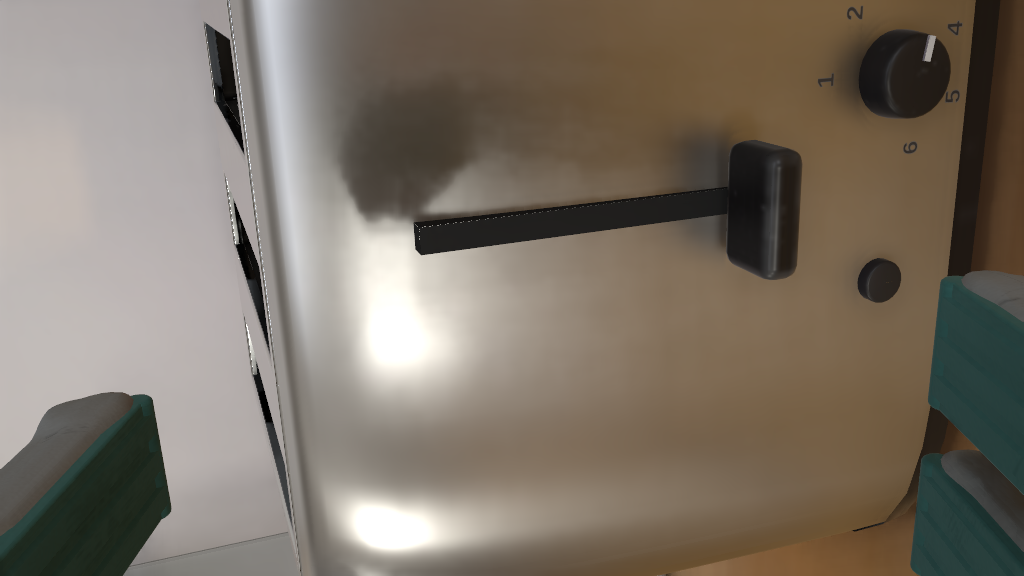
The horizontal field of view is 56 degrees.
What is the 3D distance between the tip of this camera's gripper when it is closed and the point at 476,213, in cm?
12.2

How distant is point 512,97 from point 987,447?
14.9 centimetres

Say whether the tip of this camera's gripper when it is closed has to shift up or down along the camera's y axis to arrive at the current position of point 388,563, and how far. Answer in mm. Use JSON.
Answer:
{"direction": "down", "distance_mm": 55}

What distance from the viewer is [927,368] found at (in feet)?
0.999

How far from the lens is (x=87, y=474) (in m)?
0.114

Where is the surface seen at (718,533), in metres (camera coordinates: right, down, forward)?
(0.065, 0.078, 0.306)

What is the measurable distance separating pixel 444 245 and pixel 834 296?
0.122 meters

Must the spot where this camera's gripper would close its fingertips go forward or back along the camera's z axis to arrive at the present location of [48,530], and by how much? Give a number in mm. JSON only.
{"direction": "back", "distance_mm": 24}

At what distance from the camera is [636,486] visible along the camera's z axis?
284 mm

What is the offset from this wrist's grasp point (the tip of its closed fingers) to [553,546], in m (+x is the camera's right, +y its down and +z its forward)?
(0.008, 0.053, 0.156)

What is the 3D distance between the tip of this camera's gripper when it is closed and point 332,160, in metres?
0.124

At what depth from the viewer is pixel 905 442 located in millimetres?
313

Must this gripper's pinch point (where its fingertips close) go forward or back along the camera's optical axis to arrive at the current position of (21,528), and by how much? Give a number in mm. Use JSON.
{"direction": "back", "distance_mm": 27}

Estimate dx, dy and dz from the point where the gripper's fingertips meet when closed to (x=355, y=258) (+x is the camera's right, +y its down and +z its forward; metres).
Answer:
(-0.043, -0.030, 0.110)

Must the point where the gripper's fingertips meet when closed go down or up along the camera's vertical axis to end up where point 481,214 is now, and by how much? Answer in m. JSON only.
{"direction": "up", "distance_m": 0.042}

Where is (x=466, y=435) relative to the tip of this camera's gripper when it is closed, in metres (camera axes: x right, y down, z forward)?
(-0.016, 0.017, 0.132)

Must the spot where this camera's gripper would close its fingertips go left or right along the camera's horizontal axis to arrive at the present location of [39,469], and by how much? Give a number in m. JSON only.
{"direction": "left", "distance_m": 0.058}

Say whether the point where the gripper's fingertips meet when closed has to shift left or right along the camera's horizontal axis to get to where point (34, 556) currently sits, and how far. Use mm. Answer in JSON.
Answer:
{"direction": "left", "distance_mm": 54}

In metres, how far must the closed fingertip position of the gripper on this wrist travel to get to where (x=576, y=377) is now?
0.137

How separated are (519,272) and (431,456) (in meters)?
0.056
